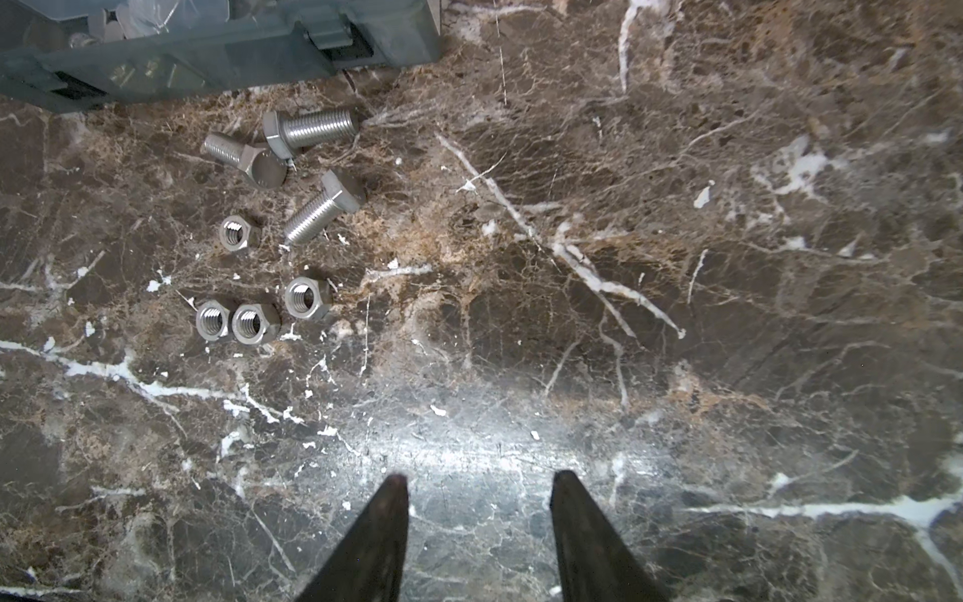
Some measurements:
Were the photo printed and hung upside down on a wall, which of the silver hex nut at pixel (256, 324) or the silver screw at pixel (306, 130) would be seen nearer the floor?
the silver screw
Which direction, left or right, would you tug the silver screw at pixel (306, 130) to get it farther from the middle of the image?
left
